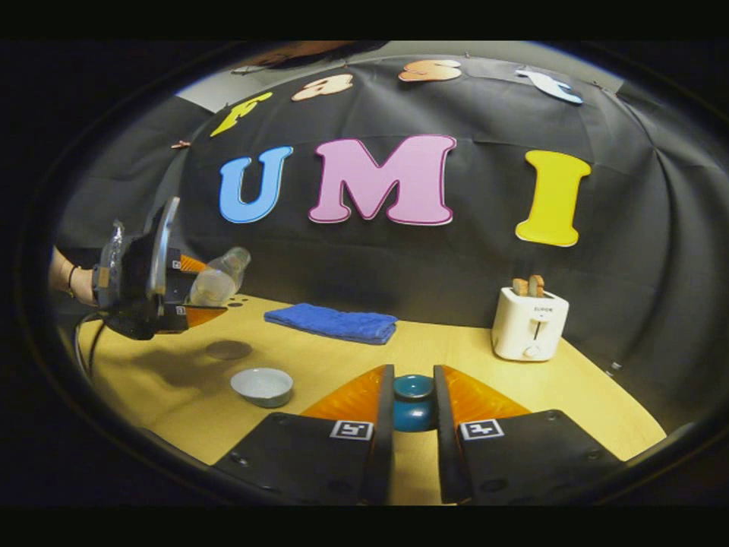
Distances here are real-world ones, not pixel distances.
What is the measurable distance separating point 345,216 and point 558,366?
25.35 inches

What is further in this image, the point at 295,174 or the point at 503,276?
the point at 295,174

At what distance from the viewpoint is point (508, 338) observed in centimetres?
35.2

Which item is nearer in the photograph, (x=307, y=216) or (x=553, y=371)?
(x=553, y=371)

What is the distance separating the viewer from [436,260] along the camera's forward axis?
54.5 cm

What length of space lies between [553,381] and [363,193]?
24.76 inches

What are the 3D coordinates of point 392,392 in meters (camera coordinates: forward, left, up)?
(0.101, -0.011, -0.067)

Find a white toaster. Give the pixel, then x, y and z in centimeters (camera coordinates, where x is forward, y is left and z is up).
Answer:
[530, 324], at (32.1, -29.2, -9.9)

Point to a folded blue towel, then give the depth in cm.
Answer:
[331,324], 56.2 cm

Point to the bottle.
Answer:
[219, 277]

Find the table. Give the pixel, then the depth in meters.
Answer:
[578, 402], 0.165 meters

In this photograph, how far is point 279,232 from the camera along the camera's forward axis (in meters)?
0.676

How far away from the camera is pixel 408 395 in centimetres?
10.3

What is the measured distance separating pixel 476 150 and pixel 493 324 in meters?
0.528

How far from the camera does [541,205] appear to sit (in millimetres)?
405

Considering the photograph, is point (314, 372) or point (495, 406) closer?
point (495, 406)

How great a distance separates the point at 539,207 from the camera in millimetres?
408

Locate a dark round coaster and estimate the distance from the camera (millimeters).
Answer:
(228, 349), 393 millimeters

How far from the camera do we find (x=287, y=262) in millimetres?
700

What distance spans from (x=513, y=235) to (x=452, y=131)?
0.340 metres

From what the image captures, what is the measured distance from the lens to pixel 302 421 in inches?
2.64

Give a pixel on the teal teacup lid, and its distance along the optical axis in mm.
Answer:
(412, 414), 94 mm

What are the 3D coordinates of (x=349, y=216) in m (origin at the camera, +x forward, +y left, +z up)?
(0.584, 0.043, 0.169)
